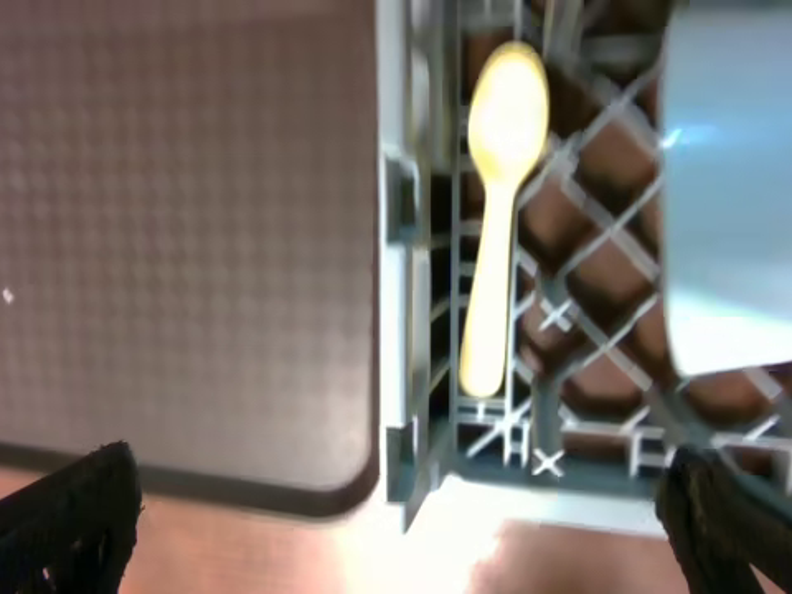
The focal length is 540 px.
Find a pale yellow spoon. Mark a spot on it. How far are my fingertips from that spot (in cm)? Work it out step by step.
Where the fingertips would meet: at (393, 491), depth ≈ 9.5 cm
Pale yellow spoon: at (499, 215), depth ≈ 23.7 cm
Ahead = object depth - fingertip depth = 23.7 - 9.5 = 14.2 cm
Right of the fingertips ≈ 4.6 cm
Down from the fingertips ≈ -7.0 cm
Straight-line distance = sqrt(ahead^2 + right^2 + down^2) = sqrt(14.2^2 + 4.6^2 + (-7.0)^2) = 16.5 cm
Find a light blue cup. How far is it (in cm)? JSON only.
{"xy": [779, 182], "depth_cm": 12.8}
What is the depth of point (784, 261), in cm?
13.2
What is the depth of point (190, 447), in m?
0.33
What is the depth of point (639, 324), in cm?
25.6
